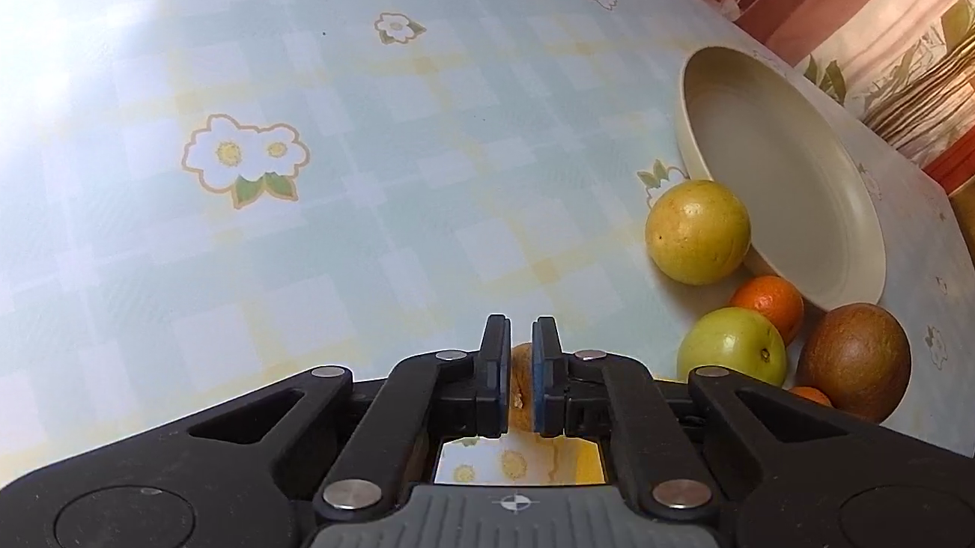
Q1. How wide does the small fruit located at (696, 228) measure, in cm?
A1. 4.6 cm wide.

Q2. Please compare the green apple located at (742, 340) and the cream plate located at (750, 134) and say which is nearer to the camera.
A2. The green apple is closer.

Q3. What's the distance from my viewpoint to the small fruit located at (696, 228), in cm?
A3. I'd say 22.6 cm.

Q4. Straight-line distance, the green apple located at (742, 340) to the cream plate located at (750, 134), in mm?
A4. Somewhere around 196 mm.

